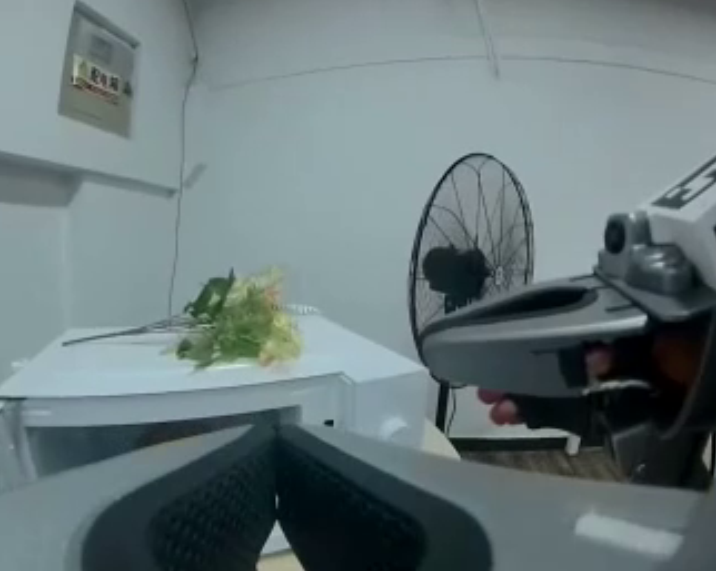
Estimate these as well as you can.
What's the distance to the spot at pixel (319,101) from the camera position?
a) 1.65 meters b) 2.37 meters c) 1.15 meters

a

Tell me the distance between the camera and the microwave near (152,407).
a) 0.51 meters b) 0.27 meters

b

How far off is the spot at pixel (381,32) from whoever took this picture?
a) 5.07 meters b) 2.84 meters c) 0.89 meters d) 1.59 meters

d

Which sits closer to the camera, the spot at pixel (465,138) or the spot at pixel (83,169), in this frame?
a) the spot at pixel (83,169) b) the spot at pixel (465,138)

a

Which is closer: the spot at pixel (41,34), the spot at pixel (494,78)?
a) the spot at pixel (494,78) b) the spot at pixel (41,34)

b

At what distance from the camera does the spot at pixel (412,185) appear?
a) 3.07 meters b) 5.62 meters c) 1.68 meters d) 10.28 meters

c

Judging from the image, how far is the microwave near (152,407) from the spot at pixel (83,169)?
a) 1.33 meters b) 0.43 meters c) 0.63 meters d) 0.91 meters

a

